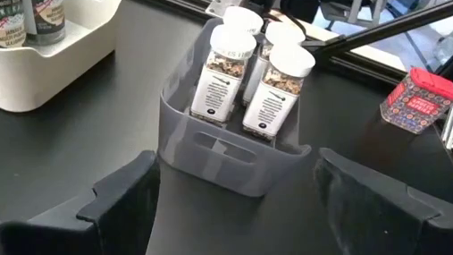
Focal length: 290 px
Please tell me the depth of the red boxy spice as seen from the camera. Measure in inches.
16.5
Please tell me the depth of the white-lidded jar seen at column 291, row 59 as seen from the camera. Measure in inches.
11.4
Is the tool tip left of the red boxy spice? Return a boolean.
true
